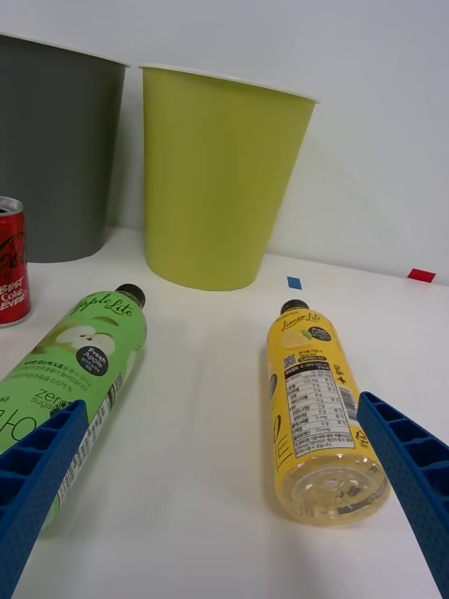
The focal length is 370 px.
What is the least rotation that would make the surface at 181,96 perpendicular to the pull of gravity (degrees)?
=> 80 deg.
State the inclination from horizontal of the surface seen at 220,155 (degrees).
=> 82 deg.
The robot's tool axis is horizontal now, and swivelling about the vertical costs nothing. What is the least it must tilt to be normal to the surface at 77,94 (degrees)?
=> 12 deg.
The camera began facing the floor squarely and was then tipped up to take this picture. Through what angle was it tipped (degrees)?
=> 62 deg.
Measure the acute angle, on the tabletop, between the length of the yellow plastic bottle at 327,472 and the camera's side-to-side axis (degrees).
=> 89 deg.
